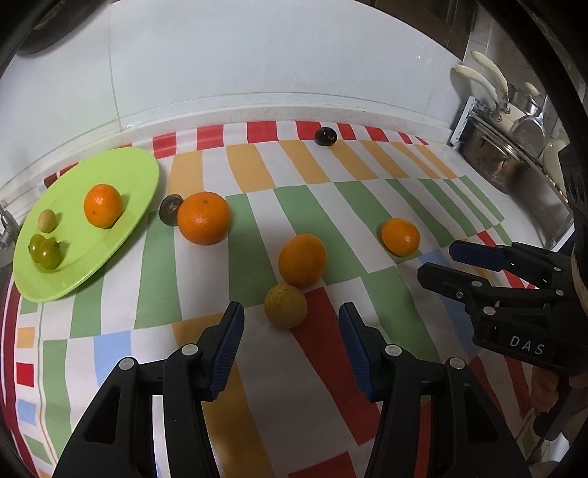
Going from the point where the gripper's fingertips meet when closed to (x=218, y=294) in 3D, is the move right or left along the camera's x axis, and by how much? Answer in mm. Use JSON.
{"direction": "left", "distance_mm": 49}

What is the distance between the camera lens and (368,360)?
0.238 feet

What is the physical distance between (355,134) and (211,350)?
36.9cm

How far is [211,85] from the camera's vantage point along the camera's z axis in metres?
0.232

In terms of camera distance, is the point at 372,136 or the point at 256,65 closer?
the point at 256,65

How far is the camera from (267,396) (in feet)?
0.353

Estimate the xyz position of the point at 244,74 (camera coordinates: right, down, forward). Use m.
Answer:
(-0.065, -0.239, 0.234)

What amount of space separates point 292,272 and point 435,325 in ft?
0.400

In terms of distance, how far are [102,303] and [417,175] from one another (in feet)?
1.313

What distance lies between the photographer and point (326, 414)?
0.103 metres

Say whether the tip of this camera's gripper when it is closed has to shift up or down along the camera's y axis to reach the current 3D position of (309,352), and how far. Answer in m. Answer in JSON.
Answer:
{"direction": "down", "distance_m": 0.027}

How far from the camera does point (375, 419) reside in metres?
0.102

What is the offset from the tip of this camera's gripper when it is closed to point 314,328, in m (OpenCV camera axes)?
(0.015, 0.015, 0.007)

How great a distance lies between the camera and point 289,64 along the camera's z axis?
9.53 inches

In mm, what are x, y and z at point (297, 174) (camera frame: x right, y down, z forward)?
(6, -84, 241)

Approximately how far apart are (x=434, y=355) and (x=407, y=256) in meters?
0.092

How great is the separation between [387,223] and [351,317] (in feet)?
0.361

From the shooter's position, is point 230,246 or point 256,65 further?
point 256,65

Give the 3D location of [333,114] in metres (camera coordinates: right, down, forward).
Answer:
(0.069, -0.222, 0.318)

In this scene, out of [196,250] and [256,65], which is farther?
[256,65]

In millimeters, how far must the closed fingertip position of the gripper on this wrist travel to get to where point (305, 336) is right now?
21

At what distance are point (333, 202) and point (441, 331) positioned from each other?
15.6 centimetres

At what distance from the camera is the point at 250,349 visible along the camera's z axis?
12.4cm

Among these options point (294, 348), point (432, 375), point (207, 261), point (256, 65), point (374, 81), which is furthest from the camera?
point (374, 81)

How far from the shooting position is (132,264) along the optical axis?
147 millimetres

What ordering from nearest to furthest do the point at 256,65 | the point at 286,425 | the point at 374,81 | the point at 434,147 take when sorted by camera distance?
the point at 286,425
the point at 256,65
the point at 374,81
the point at 434,147

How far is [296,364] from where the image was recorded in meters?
0.122
